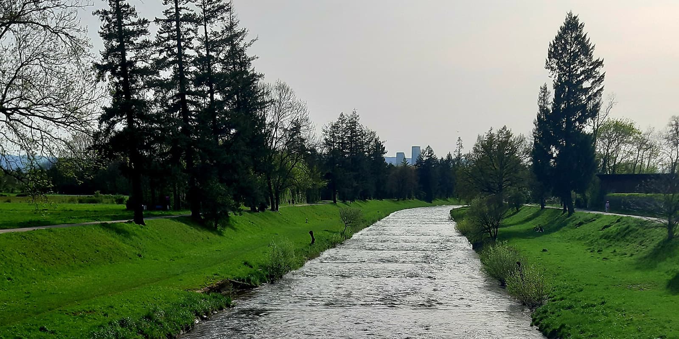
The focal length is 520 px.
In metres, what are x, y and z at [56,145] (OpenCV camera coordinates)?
(-9.76, -0.83, 17.95)

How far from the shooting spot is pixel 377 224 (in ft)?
256

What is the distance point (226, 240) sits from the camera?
42.3 meters

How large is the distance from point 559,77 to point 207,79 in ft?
123

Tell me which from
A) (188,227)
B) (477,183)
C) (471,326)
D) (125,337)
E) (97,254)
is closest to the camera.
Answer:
(125,337)

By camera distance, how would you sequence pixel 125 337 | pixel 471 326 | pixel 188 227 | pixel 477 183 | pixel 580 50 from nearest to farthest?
pixel 125 337
pixel 471 326
pixel 188 227
pixel 580 50
pixel 477 183

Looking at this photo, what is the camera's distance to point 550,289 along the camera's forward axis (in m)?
24.3

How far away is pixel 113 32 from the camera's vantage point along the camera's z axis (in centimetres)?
3288

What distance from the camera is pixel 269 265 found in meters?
31.1

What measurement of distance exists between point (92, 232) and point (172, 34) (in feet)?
64.7

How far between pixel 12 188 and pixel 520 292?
21828mm

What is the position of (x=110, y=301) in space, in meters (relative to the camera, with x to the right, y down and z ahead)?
(-8.38, 4.83, 19.06)

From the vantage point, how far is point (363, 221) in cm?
7419

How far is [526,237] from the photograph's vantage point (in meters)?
48.0

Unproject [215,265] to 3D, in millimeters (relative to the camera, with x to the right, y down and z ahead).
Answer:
(-7056, 5488, 29562)

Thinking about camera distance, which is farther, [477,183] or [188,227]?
[477,183]

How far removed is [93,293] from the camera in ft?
66.9

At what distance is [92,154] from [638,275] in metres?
24.9

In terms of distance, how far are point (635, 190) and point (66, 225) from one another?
58.9 meters

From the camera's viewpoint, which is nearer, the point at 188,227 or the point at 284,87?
the point at 188,227

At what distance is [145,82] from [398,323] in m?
23.3

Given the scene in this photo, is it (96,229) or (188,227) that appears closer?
(96,229)

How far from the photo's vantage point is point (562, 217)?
55.1 meters
